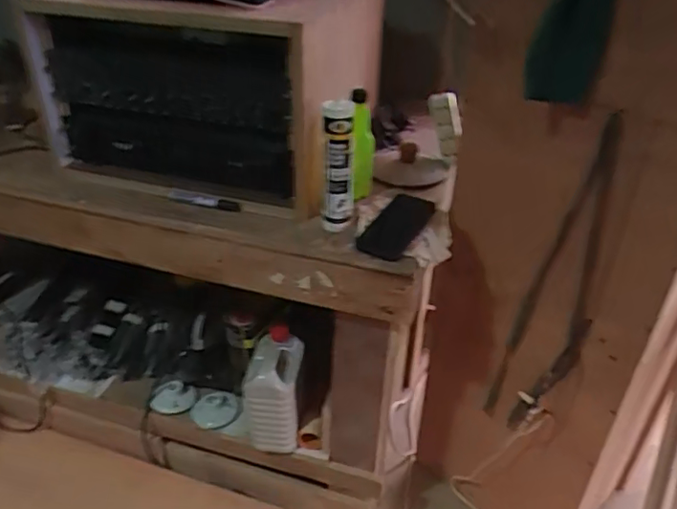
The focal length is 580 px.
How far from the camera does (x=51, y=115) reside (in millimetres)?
1048

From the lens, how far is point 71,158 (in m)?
1.113

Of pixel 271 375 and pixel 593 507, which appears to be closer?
pixel 271 375

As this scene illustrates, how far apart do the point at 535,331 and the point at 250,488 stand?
793 millimetres

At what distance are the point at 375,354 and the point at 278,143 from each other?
1.473 feet

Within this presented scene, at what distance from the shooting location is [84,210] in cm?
108.1

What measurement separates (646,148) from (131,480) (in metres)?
1.301

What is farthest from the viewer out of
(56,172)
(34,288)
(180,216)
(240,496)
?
(34,288)

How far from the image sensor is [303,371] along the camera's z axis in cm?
168.5

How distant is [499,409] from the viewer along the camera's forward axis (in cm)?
119.0

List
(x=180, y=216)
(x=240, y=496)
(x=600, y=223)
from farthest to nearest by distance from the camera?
(x=240, y=496) → (x=180, y=216) → (x=600, y=223)

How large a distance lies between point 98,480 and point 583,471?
1098 millimetres

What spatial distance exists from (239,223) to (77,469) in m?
0.878

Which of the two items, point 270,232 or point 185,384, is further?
point 185,384

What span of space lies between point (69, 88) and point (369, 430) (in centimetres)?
89.3

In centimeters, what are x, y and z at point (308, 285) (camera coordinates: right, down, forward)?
(-5.1, 5.3, 98.5)

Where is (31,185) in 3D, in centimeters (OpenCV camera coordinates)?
(-59.6, -13.5, 111.8)

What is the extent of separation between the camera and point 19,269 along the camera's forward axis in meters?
1.605

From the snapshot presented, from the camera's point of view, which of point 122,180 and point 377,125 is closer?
point 122,180

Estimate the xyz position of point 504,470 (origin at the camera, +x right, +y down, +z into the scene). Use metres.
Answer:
(0.369, 0.480, 1.281)

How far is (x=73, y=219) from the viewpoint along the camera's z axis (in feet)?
3.571

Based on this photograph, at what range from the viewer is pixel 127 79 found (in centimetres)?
95.7

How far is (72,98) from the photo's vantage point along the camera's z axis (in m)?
1.076
